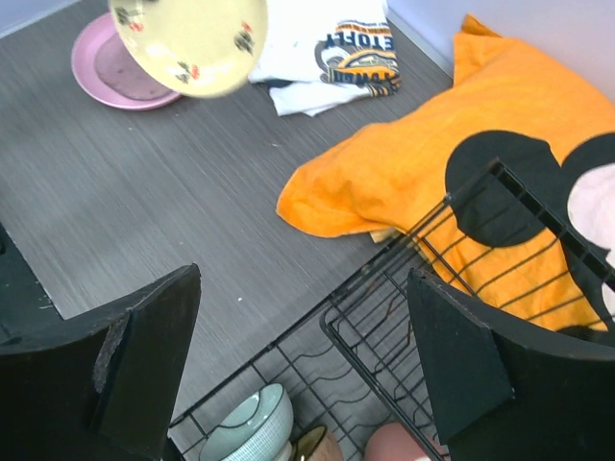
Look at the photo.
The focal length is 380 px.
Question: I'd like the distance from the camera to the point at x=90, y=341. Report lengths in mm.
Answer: 77

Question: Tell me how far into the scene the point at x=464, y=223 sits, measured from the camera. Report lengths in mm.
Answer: 431

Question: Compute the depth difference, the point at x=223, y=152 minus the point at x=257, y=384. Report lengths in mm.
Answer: 98

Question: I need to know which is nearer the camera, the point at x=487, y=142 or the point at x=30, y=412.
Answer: point at x=30, y=412

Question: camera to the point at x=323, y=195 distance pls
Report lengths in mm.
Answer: 530

